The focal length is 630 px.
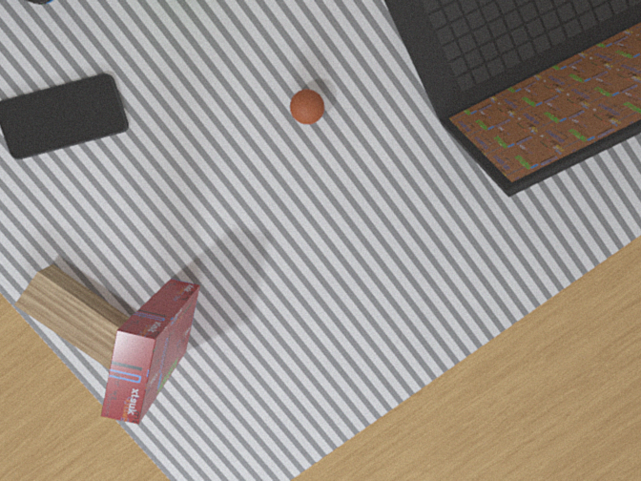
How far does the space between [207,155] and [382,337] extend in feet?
1.012

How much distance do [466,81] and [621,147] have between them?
205 millimetres

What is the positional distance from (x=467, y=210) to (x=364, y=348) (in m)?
0.215

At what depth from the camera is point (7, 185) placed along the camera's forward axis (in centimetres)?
76.3

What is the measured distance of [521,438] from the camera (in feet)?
4.816

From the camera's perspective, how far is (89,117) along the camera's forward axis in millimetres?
736

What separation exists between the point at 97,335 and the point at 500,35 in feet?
1.906

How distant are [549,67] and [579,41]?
0.148 ft

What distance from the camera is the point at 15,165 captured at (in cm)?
75.8

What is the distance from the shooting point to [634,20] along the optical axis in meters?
0.691

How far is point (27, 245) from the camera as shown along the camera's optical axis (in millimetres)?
776

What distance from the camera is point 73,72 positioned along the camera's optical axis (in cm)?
73.4

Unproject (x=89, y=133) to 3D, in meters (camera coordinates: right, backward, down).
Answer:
(-0.266, -0.739, -0.124)

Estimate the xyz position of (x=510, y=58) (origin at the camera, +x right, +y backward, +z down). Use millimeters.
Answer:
(217, -703, -207)

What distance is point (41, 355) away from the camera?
57.54 inches

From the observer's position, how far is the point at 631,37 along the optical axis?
2.175ft

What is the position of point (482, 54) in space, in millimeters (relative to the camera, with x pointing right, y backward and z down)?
(184, -704, -211)
